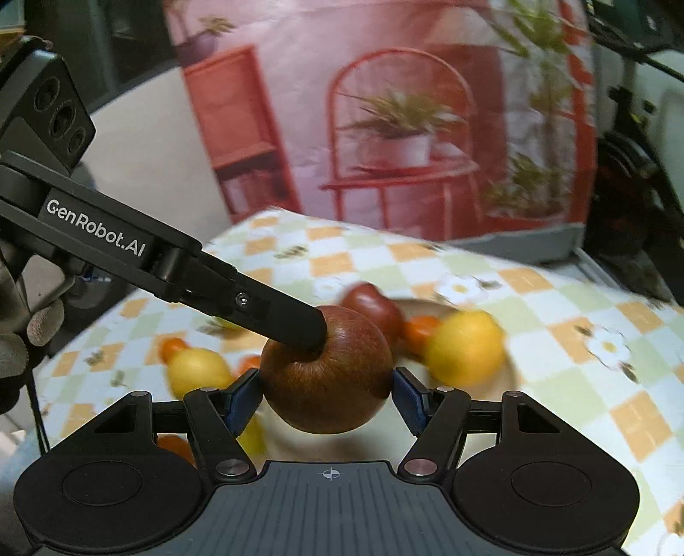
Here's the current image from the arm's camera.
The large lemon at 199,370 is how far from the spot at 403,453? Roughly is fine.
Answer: 7 in
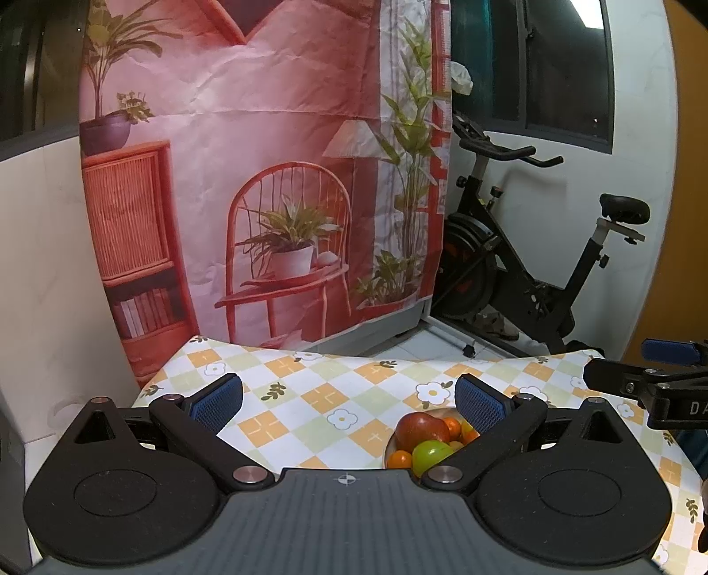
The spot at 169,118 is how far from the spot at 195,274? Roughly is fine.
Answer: 15 in
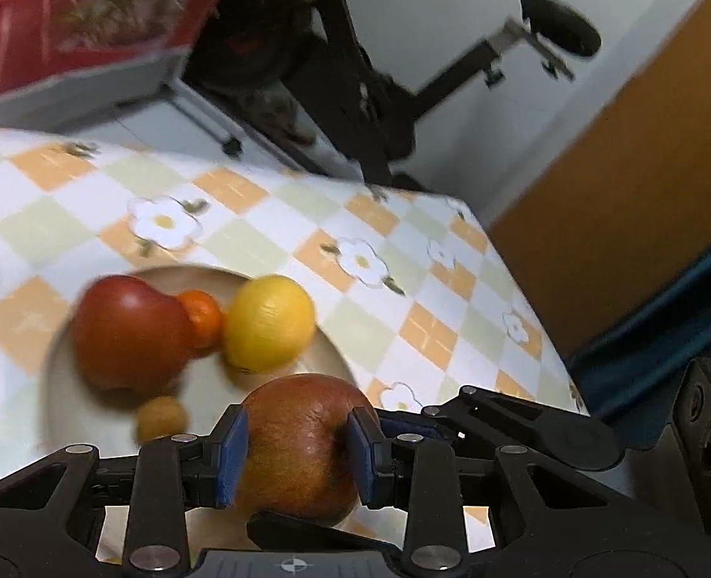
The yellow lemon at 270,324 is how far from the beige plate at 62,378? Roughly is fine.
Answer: 5 in
